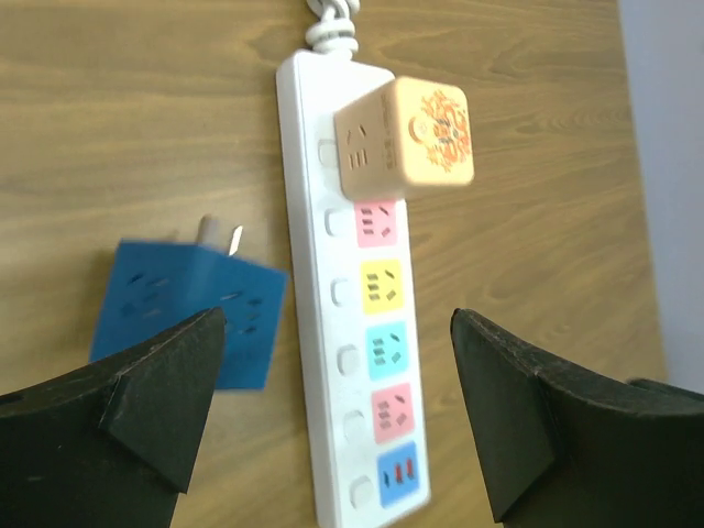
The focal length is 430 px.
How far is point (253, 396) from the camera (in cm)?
25.8
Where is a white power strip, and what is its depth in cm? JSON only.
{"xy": [353, 279], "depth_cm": 26.6}
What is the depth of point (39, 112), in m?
0.200
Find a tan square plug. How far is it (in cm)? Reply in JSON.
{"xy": [404, 140], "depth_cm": 21.5}
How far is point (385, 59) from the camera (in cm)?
32.5
